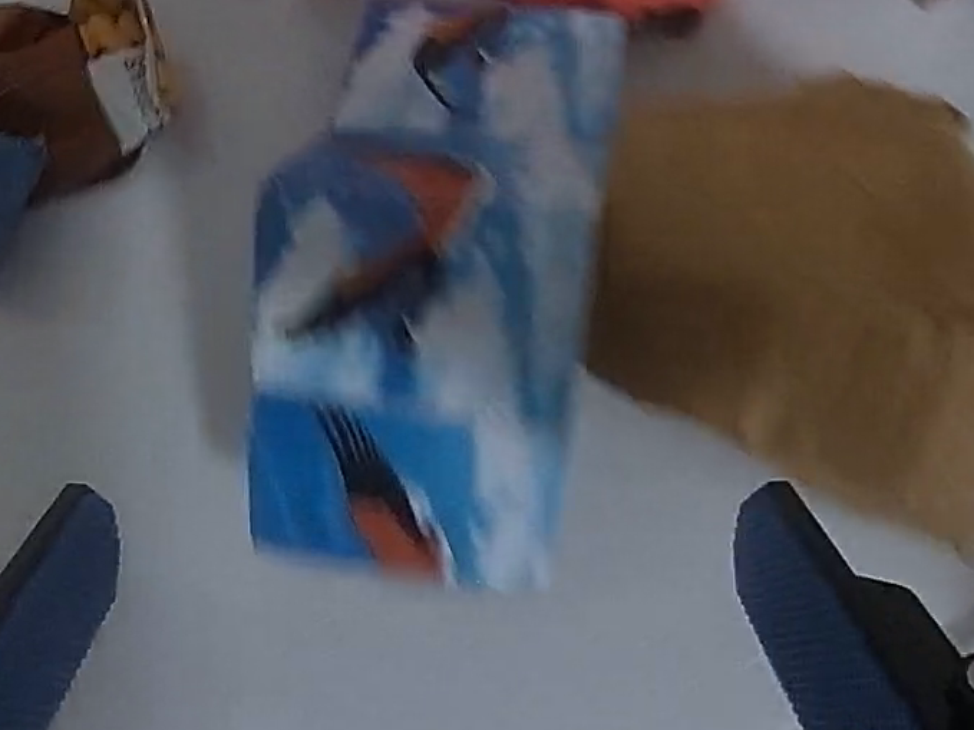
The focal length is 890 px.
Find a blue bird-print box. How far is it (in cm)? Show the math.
Pixel: (422, 278)
Endpoints: (256, 261), (585, 307)
Span in the image = sqrt((585 - 256)**2 + (307 - 261)**2) = 332 px
Real span ~ 4.8 cm
Depth = focal length * real span / span in the image = 890 * 4.8 / 332 = 12.9 cm
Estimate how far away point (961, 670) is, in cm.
6.9
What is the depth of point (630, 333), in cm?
12.3
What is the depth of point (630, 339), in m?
0.12
